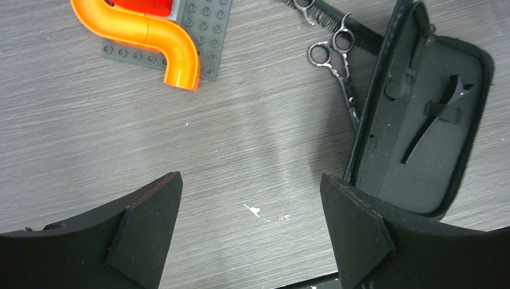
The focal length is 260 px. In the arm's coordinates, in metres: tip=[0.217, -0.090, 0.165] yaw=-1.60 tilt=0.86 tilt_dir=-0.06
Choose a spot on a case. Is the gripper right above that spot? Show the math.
Case: at (434, 70)
Where the gripper would land: (246, 159)
Offset right in the picture ≈ 0.218 m
Offset up in the picture ≈ 0.103 m
Picture right, in the arm's axes = (cos(yaw), sin(yaw)) = (cos(-1.60), sin(-1.60)) = (-0.029, -1.000)
Picture up, in the arm's axes = (-sin(yaw), cos(yaw)) = (1.000, -0.029)
Move = offset right · picture right + offset up · picture up = 0.218 · (-0.029, -1.000) + 0.103 · (1.000, -0.029) = (0.097, -0.221) m
Target = tip + move = (0.217, -0.090) + (0.097, -0.221) = (0.314, -0.311) m
Distance to move = √(0.097² + (-0.221)²) = 0.241 m
Lined up (within 0.02 m)? 0.241 ≥ 0.02, so no
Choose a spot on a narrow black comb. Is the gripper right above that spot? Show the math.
Narrow black comb: at (368, 43)
Where the gripper would land: (246, 159)
Offset right in the picture ≈ 0.141 m
Offset up in the picture ≈ 0.134 m
Picture right, in the arm's axes = (cos(yaw), sin(yaw)) = (cos(-1.60), sin(-1.60)) = (-0.029, -1.000)
Picture up, in the arm's axes = (-sin(yaw), cos(yaw)) = (1.000, -0.029)
Move = offset right · picture right + offset up · picture up = 0.141 · (-0.029, -1.000) + 0.134 · (1.000, -0.029) = (0.130, -0.145) m
Target = tip + move = (0.217, -0.090) + (0.130, -0.145) = (0.347, -0.235) m
Distance to move = √(0.130² + (-0.145)²) = 0.195 m
Lined up (within 0.02 m)? 0.195 ≥ 0.02, so no
